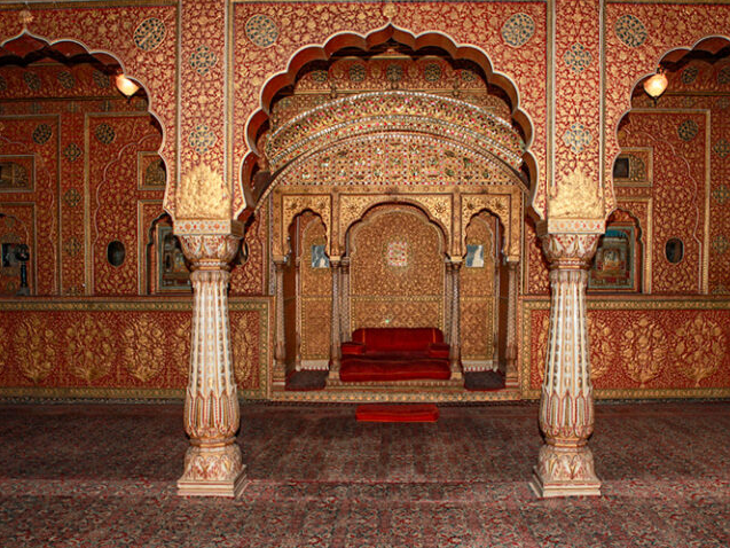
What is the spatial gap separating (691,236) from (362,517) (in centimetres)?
636

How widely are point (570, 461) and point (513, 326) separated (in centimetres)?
438

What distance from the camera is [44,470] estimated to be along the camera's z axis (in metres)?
5.32

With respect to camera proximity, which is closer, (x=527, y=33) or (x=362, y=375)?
(x=527, y=33)

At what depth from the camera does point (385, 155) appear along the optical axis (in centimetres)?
868

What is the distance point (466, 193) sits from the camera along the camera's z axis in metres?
8.61

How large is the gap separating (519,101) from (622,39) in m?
0.92

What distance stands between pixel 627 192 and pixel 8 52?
7298 millimetres

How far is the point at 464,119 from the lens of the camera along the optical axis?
8.23 meters

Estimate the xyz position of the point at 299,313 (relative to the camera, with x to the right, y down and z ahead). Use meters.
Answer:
(-1.10, 0.67, 10.22)

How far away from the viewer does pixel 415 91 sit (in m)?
8.16

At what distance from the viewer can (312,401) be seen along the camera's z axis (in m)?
8.17

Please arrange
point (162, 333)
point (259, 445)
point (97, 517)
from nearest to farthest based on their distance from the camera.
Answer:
point (97, 517)
point (259, 445)
point (162, 333)

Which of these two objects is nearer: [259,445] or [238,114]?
[238,114]

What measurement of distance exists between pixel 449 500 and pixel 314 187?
5.28m

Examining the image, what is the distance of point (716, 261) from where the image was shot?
8110 mm

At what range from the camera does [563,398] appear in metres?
4.58

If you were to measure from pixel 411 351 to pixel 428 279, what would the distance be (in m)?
1.38

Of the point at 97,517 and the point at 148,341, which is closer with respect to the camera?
the point at 97,517

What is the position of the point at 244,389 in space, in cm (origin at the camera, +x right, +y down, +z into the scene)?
(-163, 156, 819)

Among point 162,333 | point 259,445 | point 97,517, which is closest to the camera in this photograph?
point 97,517

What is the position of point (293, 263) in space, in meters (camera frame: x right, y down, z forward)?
(-1.18, -0.18, 10.02)

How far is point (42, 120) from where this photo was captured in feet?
27.8
